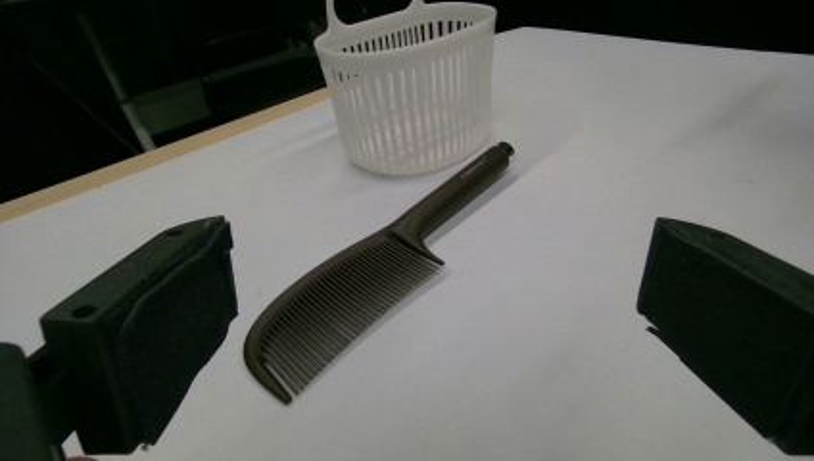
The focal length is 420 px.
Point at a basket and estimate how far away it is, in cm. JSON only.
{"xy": [406, 62], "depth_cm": 26.4}
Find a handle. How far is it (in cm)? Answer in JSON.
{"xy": [448, 198], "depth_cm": 25.9}
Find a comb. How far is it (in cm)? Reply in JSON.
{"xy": [342, 294], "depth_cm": 21.1}
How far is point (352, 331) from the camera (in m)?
0.196
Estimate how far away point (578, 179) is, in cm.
28.6
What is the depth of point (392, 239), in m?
0.239
